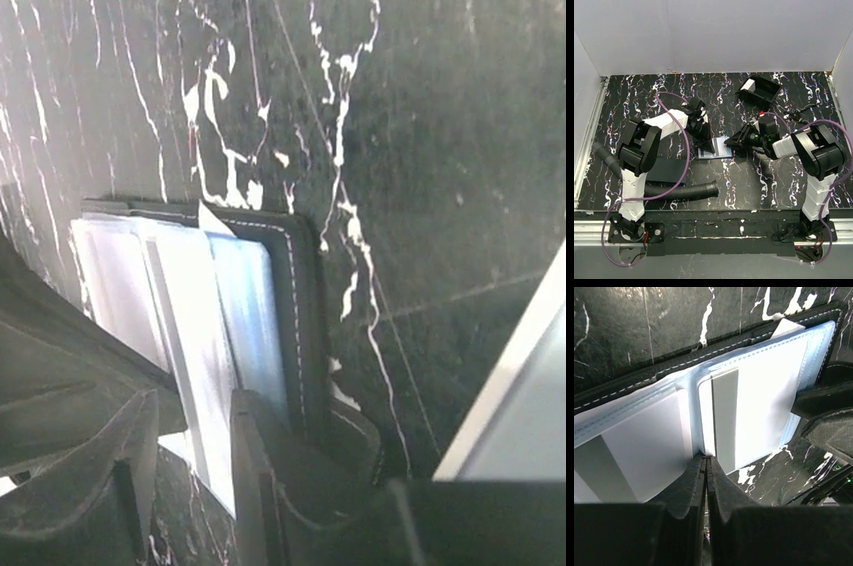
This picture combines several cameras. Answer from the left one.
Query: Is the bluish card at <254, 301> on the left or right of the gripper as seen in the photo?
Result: right
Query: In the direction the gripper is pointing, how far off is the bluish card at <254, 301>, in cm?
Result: 1.1 centimetres
